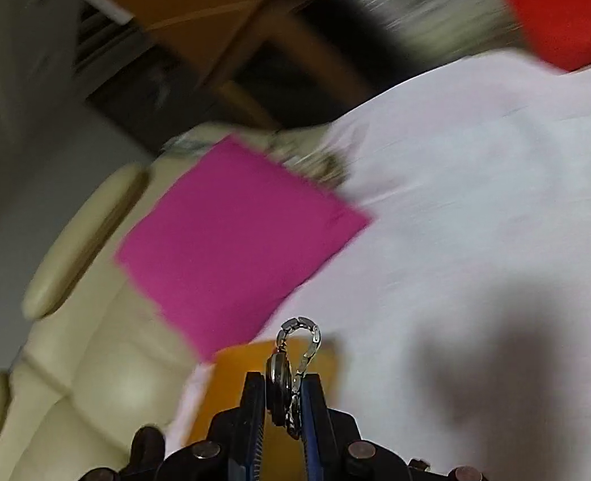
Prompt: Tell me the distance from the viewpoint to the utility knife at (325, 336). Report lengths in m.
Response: I don't see any utility knife in this image.

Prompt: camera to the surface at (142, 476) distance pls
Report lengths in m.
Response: 0.061 meters

